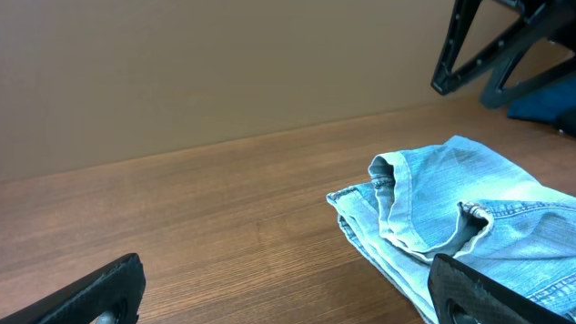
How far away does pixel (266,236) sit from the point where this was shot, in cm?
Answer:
36.5
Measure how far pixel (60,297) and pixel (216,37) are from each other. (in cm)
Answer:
51.5
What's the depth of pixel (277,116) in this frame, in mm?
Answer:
622
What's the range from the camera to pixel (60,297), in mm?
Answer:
66
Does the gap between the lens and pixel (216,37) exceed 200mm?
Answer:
yep
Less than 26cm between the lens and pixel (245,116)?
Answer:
nope
